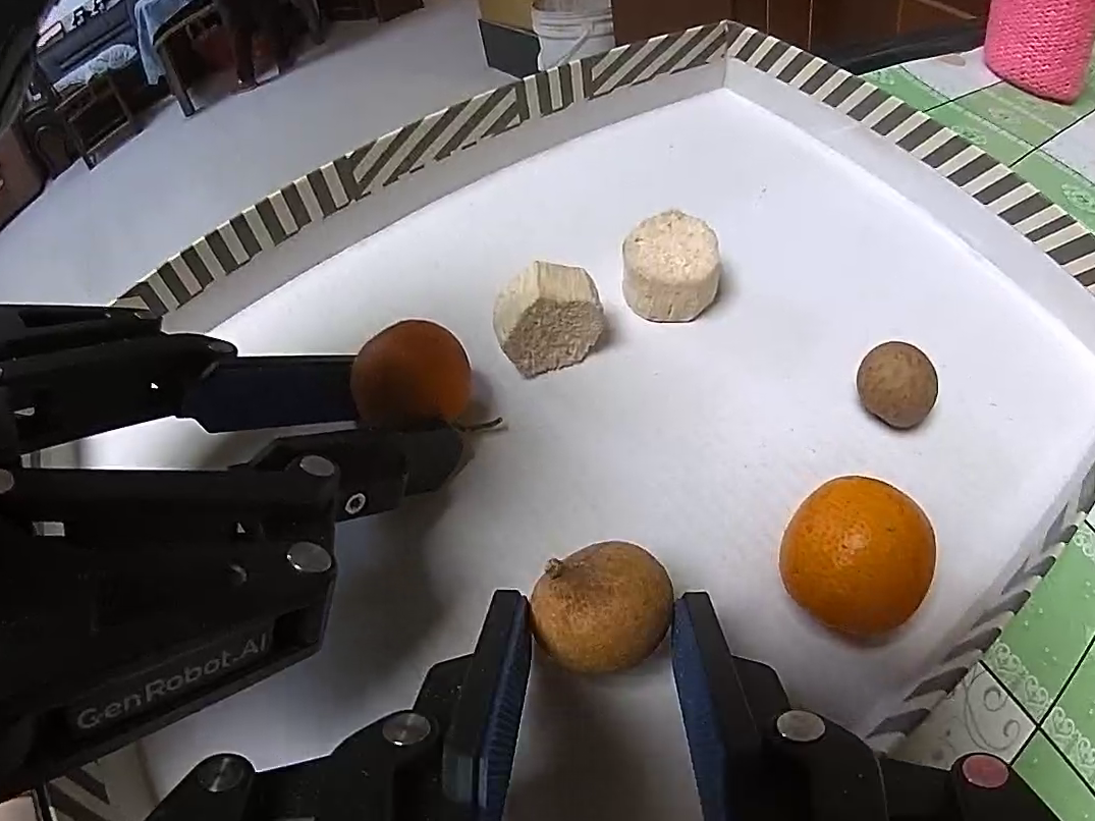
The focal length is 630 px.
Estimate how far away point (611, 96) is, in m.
0.227
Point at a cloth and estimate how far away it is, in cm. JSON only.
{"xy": [1046, 7], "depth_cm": 23.3}
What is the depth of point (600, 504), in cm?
15.3
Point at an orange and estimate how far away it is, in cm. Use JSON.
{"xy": [860, 545], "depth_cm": 11.3}
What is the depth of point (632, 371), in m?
0.174
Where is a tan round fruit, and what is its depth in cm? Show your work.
Position in the image: (599, 604)
Endpoints: (532, 615), (673, 599)
Size in the image = √((673 − 532)² + (615 − 599)²) = 142 px
Actual size ≈ 2.7 cm
Distance from the camera = focal length × actual size / size in the image = 630 × 2.7 / 142 = 12.0 cm
